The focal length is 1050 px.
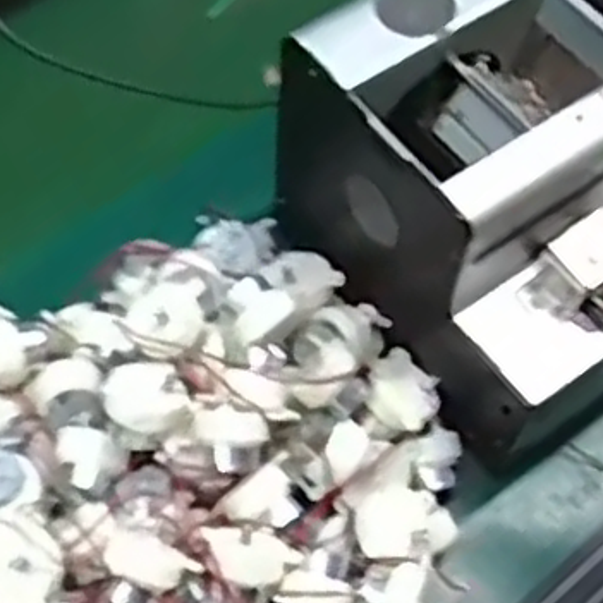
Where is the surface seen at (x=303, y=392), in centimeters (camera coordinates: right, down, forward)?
(0.1, 4.0, 45.4)

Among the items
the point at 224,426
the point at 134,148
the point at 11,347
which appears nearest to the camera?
the point at 224,426

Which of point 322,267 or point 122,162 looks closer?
point 322,267

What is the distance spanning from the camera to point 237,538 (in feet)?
1.40

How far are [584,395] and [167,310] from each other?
190 mm

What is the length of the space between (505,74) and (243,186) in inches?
7.27

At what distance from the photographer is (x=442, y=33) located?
0.45 metres

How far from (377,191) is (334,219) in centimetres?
5.3

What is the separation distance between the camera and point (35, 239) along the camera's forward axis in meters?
0.69

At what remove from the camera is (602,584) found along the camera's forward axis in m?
0.48

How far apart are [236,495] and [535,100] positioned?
238 mm

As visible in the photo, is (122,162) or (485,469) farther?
(122,162)

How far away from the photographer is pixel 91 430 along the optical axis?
447 mm

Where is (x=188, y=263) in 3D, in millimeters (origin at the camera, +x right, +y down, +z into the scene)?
(-52, -17, 486)

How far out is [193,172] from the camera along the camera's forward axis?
650 mm

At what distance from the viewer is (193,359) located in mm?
456

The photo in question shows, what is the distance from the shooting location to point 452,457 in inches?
19.13

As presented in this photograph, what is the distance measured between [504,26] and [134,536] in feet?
0.94

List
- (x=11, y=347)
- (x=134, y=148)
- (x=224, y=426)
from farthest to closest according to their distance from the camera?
(x=134, y=148) → (x=11, y=347) → (x=224, y=426)

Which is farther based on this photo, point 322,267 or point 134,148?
point 134,148

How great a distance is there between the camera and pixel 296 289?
50.0 cm

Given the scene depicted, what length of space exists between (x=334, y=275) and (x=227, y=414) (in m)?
0.10

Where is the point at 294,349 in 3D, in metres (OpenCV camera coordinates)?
(-0.003, 0.023, 0.495)
